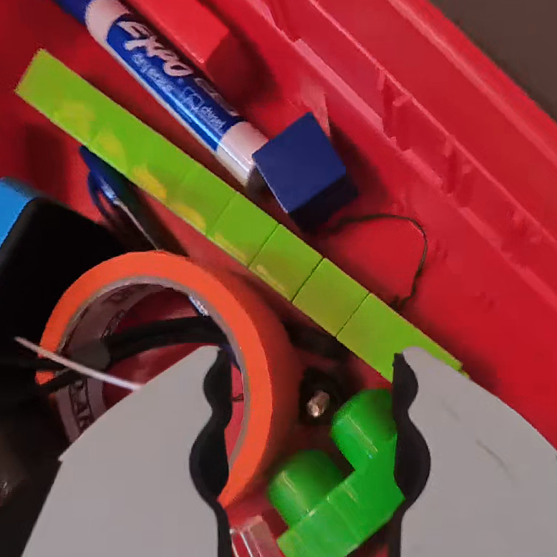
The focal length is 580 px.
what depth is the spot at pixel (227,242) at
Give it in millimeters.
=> It's about 213 millimeters away.
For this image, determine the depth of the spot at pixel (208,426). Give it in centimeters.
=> 9.8 centimeters from the camera.
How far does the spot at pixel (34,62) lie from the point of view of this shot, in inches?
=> Approximately 9.8 inches.
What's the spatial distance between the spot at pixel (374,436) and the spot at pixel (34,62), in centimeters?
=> The distance is about 19.1 centimeters.
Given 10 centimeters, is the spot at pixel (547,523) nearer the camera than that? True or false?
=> True
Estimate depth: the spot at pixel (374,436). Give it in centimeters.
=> Around 17.8 centimeters.
